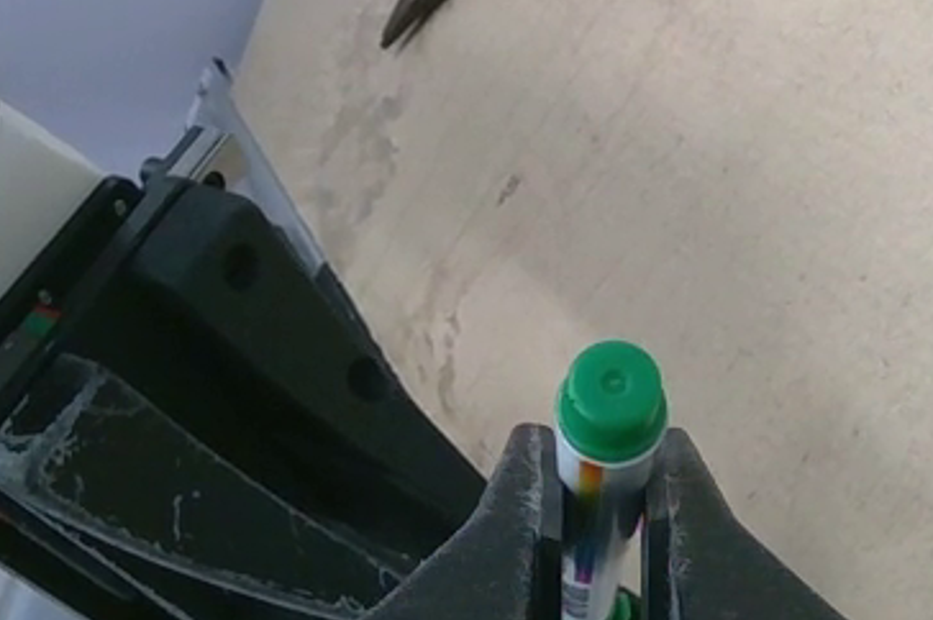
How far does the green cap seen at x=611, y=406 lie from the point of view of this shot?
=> 11.0 centimeters
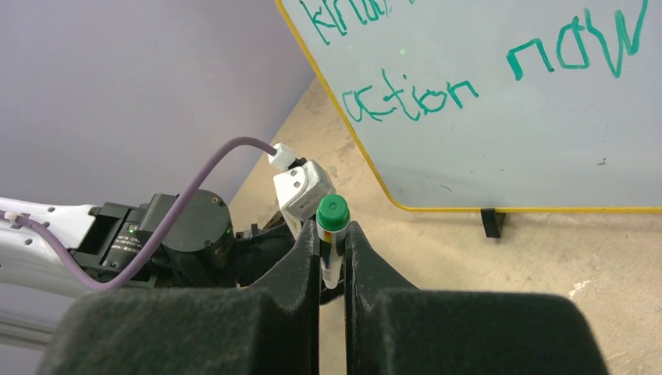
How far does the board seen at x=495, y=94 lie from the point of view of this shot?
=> 25.3 centimeters
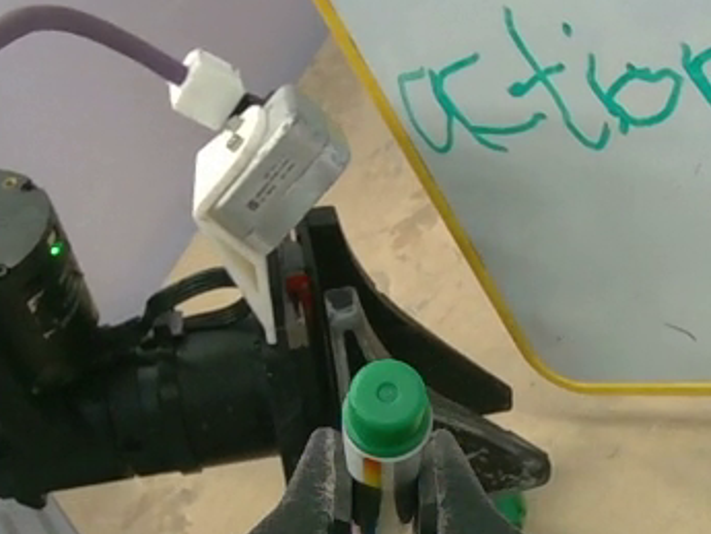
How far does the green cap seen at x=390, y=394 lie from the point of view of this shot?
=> 10.8 centimeters
